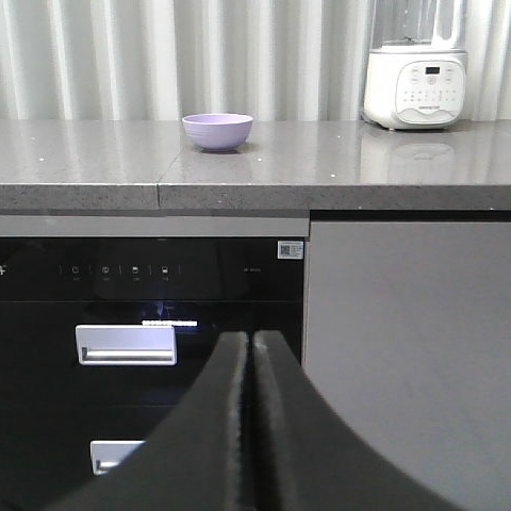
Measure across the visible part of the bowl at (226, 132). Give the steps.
Real size ~ 11.4 cm
Opposite edges: (186, 132), (249, 132)
Size in the image = 249 - 186 = 63 px
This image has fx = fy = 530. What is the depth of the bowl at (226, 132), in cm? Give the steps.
Distance from the camera = focal length * real size / size in the image = 530 * 11.4 / 63 = 95.9 cm
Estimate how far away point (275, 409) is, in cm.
8.5
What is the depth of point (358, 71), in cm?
132.3
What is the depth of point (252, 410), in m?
0.11
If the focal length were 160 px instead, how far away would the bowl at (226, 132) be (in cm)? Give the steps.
Distance from the camera = focal length * real size / size in the image = 160 * 11.4 / 63 = 29.0 cm
